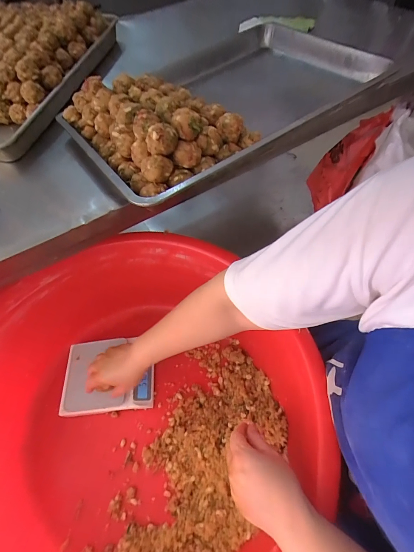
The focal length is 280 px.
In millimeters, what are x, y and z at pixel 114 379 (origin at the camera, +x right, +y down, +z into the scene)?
(-162, 183, 495)

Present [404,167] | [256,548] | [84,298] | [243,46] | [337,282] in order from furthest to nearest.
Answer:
[243,46]
[84,298]
[256,548]
[337,282]
[404,167]

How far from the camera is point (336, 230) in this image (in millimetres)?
240

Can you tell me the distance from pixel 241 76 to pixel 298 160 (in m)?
0.716

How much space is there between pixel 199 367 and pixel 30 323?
0.363 m

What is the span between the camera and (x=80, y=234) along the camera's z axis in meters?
0.467

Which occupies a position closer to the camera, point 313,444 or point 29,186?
point 313,444

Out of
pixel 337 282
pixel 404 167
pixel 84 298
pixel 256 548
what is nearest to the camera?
pixel 404 167

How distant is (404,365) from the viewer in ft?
0.695

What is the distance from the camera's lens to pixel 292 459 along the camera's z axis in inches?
16.61

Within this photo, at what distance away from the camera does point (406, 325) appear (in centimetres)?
21.5

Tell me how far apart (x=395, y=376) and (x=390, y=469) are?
2.67 inches

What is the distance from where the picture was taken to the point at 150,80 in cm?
55.2

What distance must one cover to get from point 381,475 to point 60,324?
61.5cm

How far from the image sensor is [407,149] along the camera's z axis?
880 millimetres

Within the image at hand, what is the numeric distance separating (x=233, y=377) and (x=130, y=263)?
1.078ft

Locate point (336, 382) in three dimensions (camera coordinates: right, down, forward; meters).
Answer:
(0.178, 0.145, 0.385)

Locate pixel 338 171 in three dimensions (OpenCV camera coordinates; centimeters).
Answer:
(43.9, -34.9, 94.0)

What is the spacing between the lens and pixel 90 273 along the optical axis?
61.4 cm

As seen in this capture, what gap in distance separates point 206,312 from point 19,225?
34.4cm

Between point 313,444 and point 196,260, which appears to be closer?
point 313,444

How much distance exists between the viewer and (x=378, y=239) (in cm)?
20.8

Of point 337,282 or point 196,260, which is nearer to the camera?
point 337,282
